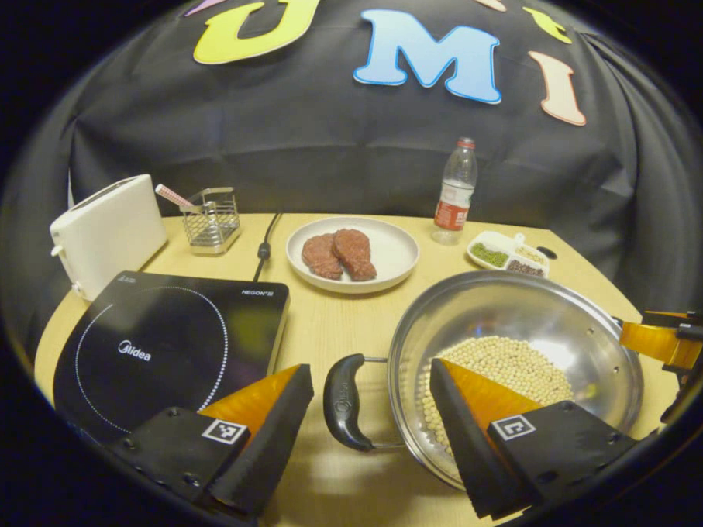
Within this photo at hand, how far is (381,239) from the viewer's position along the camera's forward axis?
18.47 inches

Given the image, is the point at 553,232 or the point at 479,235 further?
the point at 553,232

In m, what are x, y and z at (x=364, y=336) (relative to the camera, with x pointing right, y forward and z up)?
(0.015, 0.285, -0.100)

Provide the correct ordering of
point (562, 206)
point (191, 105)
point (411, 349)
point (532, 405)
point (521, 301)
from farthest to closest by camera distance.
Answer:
point (562, 206) → point (191, 105) → point (521, 301) → point (411, 349) → point (532, 405)

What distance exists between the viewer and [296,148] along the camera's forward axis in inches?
19.74

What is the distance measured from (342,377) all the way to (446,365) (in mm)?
67

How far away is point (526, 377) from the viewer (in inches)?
7.42

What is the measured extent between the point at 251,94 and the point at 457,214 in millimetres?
550

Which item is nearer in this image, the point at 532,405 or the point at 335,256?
the point at 532,405

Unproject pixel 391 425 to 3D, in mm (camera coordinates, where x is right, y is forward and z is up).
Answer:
(34, 182, -171)

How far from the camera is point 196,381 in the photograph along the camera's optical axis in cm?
15.1

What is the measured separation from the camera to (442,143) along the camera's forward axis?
0.498m

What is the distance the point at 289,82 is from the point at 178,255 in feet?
1.601

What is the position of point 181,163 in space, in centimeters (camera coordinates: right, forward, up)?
(-44.2, 47.6, 29.0)

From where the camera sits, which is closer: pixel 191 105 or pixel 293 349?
pixel 293 349

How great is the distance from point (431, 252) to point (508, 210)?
331 millimetres

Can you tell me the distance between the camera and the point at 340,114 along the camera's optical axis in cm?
46.1

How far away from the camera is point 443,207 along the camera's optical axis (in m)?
0.445

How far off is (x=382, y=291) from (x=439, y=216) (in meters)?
0.227

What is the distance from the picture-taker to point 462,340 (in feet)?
0.799

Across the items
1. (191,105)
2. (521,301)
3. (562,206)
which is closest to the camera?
(521,301)

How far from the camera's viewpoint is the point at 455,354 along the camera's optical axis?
0.229 metres

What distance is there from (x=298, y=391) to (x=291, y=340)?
15.9cm
